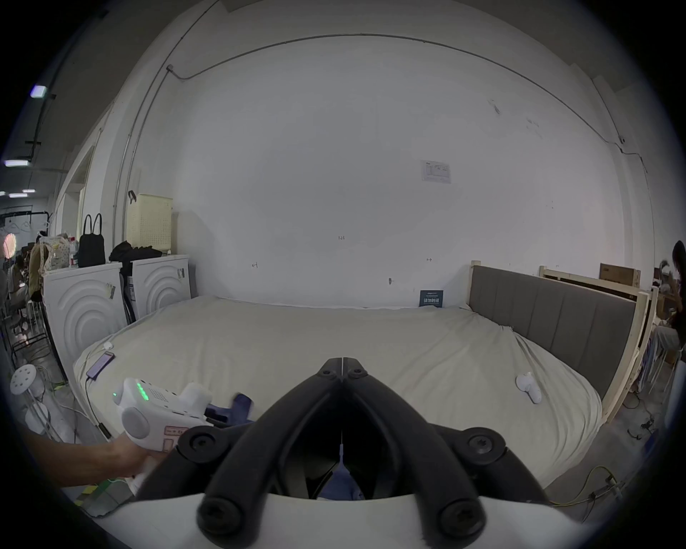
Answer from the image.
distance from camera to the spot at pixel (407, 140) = 1.2 m
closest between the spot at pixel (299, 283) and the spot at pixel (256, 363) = The spot at pixel (256, 363)
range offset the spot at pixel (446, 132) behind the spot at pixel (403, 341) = 0.4 m
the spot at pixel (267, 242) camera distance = 1.4 m
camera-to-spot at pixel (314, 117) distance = 1.3 m
